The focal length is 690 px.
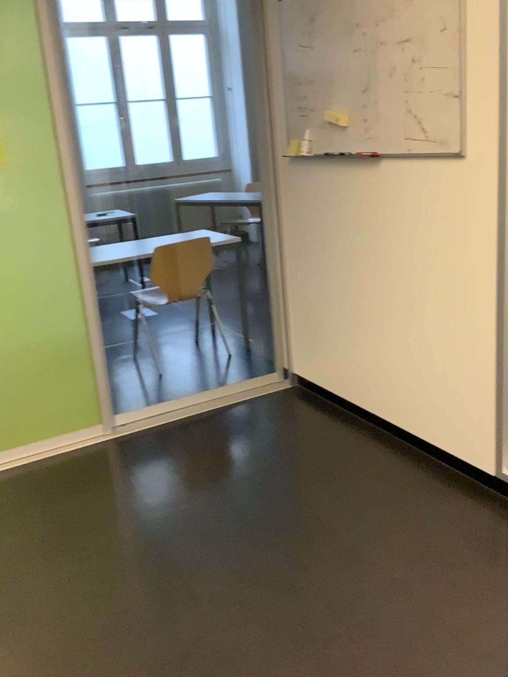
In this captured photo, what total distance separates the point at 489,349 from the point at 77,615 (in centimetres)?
169

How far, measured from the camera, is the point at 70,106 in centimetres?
315

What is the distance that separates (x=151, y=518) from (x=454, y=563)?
1.15 meters

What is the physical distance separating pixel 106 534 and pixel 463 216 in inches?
70.4

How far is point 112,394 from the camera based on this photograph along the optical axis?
4.08 meters

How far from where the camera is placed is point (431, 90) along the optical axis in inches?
98.8

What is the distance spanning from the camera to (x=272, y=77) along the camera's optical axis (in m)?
3.49

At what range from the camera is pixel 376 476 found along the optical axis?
2920mm

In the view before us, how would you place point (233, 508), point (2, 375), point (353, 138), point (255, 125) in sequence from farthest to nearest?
point (255, 125) → point (2, 375) → point (353, 138) → point (233, 508)

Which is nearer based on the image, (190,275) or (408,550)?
(408,550)

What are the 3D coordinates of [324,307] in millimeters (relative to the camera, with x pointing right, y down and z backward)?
(359, -159, -3544)

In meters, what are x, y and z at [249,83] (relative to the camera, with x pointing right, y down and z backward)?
(-0.02, -1.36, -3.64)

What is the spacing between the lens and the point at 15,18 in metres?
2.93

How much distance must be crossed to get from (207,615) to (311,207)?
202 cm

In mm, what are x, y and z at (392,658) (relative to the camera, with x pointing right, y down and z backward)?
(382, 883, -1950)

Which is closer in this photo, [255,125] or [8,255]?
[8,255]

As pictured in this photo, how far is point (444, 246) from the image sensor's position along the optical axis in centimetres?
264

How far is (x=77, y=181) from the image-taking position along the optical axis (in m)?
3.25

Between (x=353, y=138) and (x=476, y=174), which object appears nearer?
(x=476, y=174)

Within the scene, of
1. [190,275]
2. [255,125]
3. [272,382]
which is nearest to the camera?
[255,125]

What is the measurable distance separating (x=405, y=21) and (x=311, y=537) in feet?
6.35

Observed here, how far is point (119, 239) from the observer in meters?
4.77

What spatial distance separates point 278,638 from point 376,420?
1.44 metres
